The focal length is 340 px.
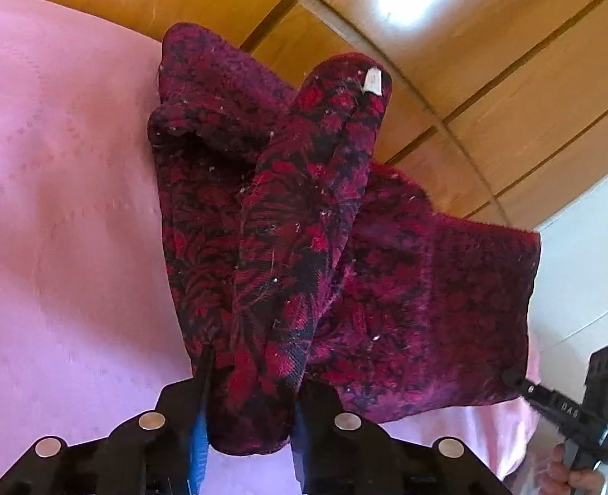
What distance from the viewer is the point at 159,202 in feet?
0.631

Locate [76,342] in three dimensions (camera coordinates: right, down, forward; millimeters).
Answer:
(-92, 38, 114)

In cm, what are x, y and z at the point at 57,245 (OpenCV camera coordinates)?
(-11.2, -0.3, 12.9)

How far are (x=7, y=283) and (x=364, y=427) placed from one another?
0.466 feet

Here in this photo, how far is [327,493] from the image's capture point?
0.063 m

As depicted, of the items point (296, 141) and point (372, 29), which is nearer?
point (296, 141)

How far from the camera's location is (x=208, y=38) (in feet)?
0.922

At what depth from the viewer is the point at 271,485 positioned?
14.2 centimetres

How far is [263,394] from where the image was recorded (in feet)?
0.297

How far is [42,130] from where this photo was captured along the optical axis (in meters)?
0.149

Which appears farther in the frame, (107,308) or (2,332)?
(107,308)

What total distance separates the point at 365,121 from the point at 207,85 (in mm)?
195

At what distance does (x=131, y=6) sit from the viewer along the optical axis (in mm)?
333

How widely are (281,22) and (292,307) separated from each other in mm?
460

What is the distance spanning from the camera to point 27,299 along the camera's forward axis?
10.6 cm

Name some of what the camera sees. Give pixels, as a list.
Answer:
- small white label (373,82)

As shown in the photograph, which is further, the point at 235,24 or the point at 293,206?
the point at 235,24

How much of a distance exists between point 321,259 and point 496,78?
66.0cm
